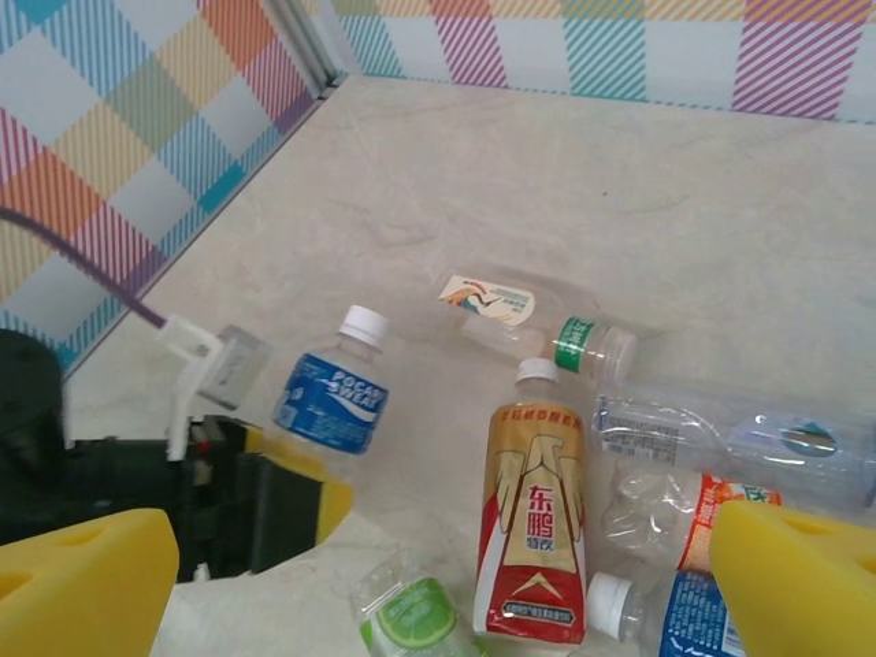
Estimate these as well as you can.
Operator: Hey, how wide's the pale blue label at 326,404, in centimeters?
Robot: 6.1
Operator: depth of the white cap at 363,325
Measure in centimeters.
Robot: 34.4
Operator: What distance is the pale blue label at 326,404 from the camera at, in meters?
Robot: 0.317
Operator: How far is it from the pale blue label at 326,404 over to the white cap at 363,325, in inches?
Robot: 2.3
